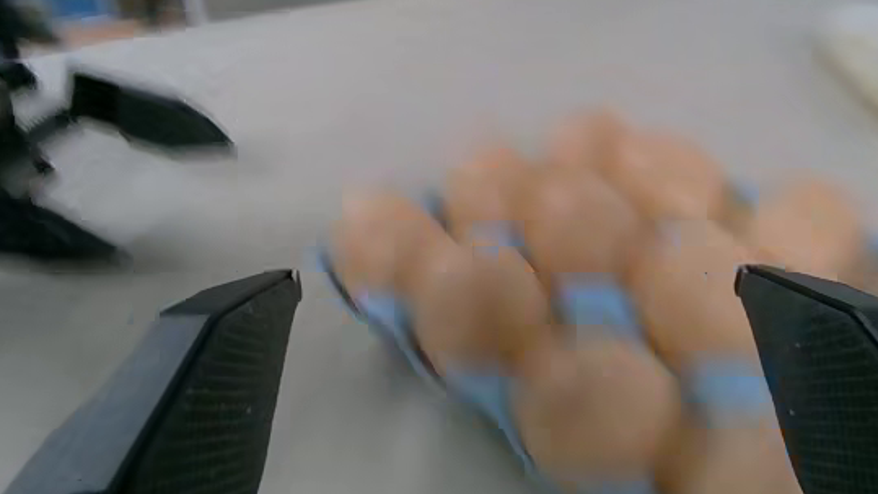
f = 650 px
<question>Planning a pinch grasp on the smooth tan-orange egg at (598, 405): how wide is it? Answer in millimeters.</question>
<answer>40 millimeters</answer>
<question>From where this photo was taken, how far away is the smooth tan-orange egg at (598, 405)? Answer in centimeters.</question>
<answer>15.3 centimeters</answer>
